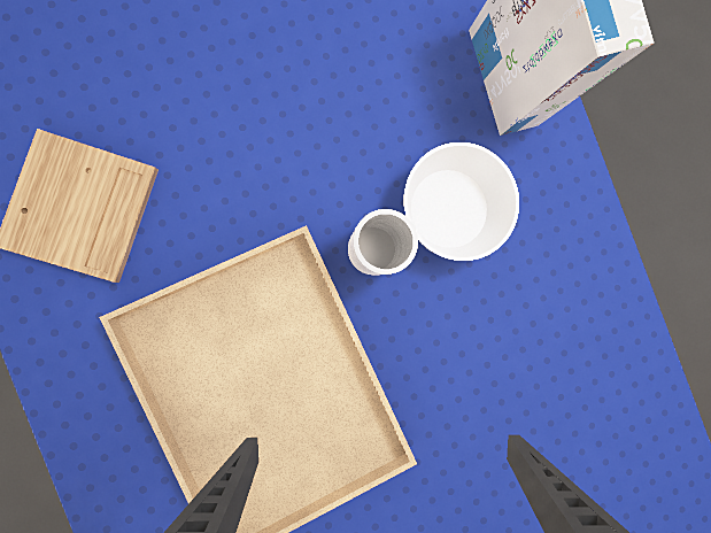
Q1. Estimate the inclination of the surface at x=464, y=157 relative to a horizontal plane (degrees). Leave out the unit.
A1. 72

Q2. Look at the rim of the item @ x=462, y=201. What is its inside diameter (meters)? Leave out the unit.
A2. 0.098

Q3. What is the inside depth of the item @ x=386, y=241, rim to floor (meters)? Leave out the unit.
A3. 0.070

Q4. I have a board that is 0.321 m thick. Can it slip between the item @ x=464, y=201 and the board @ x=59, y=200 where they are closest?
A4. No

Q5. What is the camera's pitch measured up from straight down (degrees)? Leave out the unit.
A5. 6

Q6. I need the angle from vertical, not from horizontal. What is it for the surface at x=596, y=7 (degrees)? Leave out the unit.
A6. 90

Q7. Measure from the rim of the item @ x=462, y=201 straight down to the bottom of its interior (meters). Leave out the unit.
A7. 0.038

